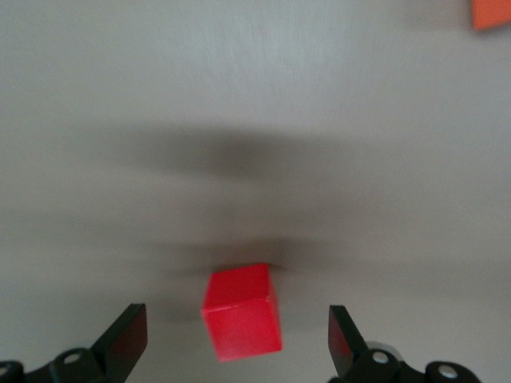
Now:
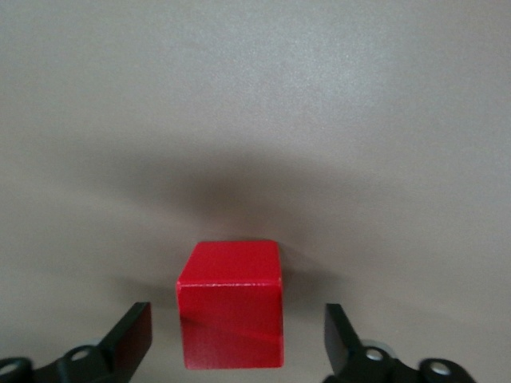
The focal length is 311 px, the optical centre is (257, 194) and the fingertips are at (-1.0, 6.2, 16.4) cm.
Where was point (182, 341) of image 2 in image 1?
[213, 348]
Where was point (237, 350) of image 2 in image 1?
[249, 348]
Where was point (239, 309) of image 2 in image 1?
[244, 322]
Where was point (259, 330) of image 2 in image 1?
[260, 333]
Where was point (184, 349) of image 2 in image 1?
[215, 352]
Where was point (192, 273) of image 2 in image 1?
[211, 300]
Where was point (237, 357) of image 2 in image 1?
[250, 352]
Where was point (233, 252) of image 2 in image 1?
[237, 278]
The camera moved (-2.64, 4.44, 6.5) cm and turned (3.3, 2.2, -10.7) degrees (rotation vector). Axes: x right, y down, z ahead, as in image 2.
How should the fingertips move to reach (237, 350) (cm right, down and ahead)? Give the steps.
In image 1: (249, 348)
Lens distortion: small
Without the rotation = (249, 348) rotated by (-3.3, -2.2, 10.7) degrees = (205, 366)
Disparity in x = 205 − 237 = -32 px
Pixels from centre = 205 − 257 = -52 px
Depth = (focal length × move right − pixels from centre × move ahead) / disparity = (311 × (-2.64) − (-52) × 6.5) / (-32) = (-821.04 − (-338)) / (-32) = -483.04 / (-32) = 15.1 cm
Right of the camera = (x − centre x) × depth / focal length = (237 − 257) × 15.1 / 311 = -1.0 cm
Down from the camera = (y − centre y) × depth / focal length = (350 − 194) × 15.1 / 311 = 7.6 cm
From the fingertips = (right, down, depth) − fingertips = (-1.0, 7.6, 15.1) − (-1.0, 6.2, 16.4) = (0.0, 1.4, -1.3) cm
Between the fingers? maybe
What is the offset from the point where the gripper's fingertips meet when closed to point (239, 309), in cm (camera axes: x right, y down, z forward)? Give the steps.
In image 1: (244, 322)
Lens distortion: small
Without the rotation = (244, 322) rotated by (-3.3, -2.2, 10.7) degrees = (206, 338)
Disparity in x = 206 − 239 = -33 px
Pixels from centre = 206 − 257 = -51 px
Depth = (focal length × move right − pixels from centre × move ahead) / disparity = (311 × (-2.64) − (-51) × 6.5) / (-33) = (-821.04 − (-331.5)) / (-33) = -489.54 / (-33) = 14.8 cm
Right of the camera = (x − centre x) × depth / focal length = (239 − 257) × 14.8 / 311 = -0.9 cm
Down from the camera = (y − centre y) × depth / focal length = (309 − 194) × 14.8 / 311 = 5.5 cm
From the fingertips = (right, down, depth) − fingertips = (-0.9, 5.5, 14.8) − (-1.0, 6.2, 16.4) = (0.1, -0.7, -1.6) cm
Between the fingers? yes
